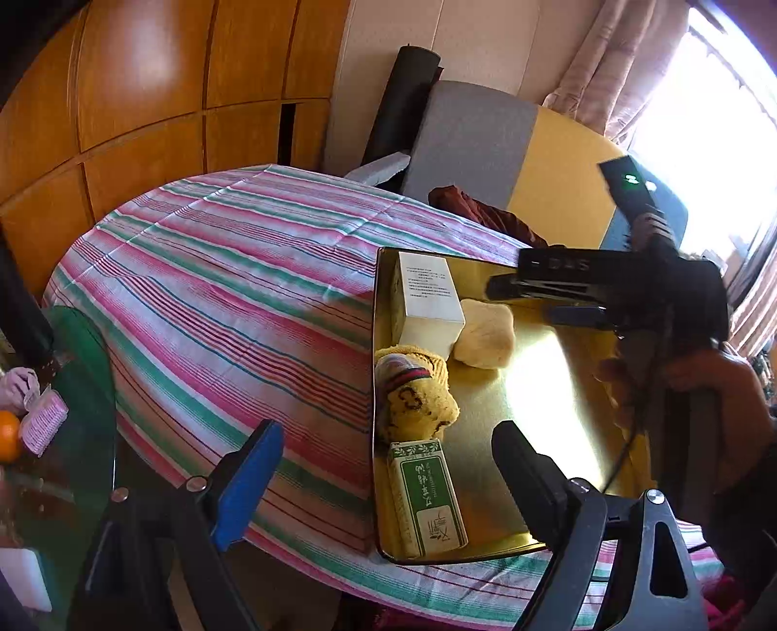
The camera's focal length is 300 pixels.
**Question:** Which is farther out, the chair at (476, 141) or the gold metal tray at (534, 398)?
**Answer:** the chair

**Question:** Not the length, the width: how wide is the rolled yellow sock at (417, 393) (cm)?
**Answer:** 4.9cm

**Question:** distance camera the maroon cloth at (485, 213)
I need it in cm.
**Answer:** 59.6cm

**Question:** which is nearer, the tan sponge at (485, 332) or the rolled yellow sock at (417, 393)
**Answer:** the rolled yellow sock

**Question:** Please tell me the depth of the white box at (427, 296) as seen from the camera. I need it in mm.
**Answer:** 246mm

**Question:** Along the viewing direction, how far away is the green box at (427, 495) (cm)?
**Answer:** 15.2cm

